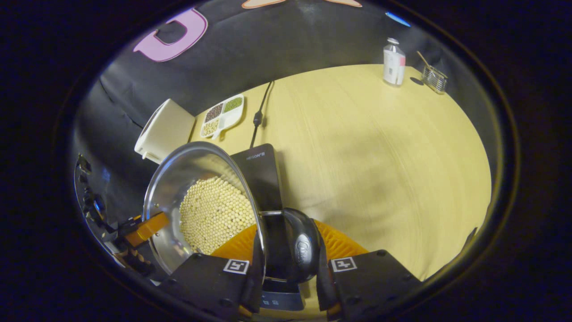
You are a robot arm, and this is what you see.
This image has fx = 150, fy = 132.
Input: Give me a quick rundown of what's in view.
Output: A fisheye view shows a light wooden table with a shiny metal vessel full of pale round beans or pellets, next to a flat black appliance. A divided tray with different fillings and a white container sit nearby, and a small bottle is at the far side. Black gripper parts with orange fingers are at the bottom edge.
Input: Give me the depth of the pot seen at <179, 179>. In centimeters, please. Just the number.
Output: 20.9
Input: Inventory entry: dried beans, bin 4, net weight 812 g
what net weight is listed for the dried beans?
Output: The listed net weight is 812 g.
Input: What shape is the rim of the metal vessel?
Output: The rim is round.
Input: Depth estimate for the point at <344, 232>, please. In centimeters, please. Just the number.
Output: 18.5
Input: Which sits in front relative to the camera, the cooktop seen at <264, 174> or the point at <334, 100>?
Output: cooktop seen at <264, 174>
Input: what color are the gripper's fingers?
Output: Orange
